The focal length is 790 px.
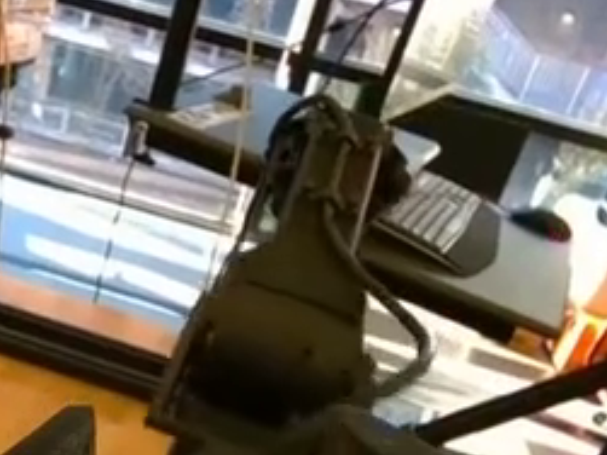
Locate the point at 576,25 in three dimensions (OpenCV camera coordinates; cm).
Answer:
(110.8, -83.6, 369.0)

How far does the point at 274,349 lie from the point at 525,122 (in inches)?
141.01

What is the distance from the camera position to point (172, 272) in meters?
3.151

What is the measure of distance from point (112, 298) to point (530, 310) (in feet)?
5.918

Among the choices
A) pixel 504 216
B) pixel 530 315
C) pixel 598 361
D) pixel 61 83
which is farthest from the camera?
pixel 61 83

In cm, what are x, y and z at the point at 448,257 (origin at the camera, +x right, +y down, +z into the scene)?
(22.7, 5.3, 136.2)

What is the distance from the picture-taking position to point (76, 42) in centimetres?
345.1

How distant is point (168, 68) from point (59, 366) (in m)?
0.777

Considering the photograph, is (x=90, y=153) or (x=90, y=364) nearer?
(x=90, y=364)

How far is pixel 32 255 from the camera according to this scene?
9.443 ft

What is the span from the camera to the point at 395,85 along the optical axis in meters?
1.308

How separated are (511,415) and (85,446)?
0.792m

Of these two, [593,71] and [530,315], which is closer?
[530,315]

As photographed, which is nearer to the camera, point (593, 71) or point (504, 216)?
point (504, 216)

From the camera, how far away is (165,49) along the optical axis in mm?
1445

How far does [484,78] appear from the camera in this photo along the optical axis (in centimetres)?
373.4

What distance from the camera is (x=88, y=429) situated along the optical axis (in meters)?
0.094

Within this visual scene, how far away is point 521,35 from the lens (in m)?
3.682

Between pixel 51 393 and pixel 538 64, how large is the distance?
130.20 inches

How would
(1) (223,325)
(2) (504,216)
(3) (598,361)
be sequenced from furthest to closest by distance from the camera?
(2) (504,216)
(3) (598,361)
(1) (223,325)

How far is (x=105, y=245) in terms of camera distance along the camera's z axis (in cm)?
315.5

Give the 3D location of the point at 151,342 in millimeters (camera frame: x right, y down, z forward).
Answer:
(-183, 137, 917)

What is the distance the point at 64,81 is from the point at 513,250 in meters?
2.496
